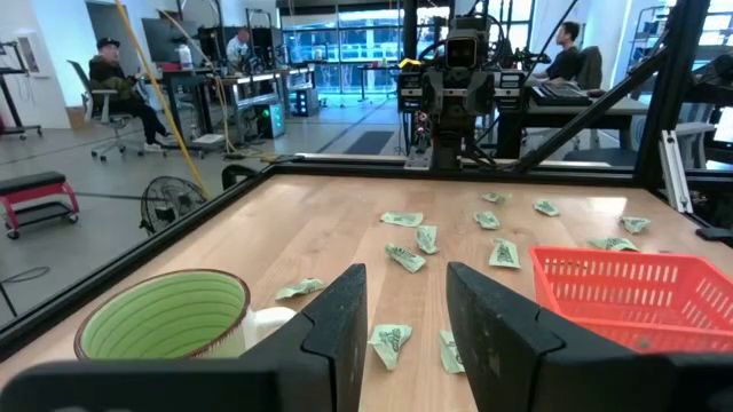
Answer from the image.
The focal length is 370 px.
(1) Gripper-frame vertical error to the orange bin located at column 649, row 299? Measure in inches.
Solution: down by 5.8
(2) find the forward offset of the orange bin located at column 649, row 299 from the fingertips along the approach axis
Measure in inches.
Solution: 8.1
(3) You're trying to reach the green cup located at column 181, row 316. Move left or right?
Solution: left
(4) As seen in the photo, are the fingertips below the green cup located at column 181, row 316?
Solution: no
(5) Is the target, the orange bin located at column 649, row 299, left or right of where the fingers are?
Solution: right
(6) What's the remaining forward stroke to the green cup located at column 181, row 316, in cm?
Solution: 10.6
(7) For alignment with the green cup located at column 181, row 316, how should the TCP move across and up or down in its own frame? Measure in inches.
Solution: left by 5.3 and down by 3.7
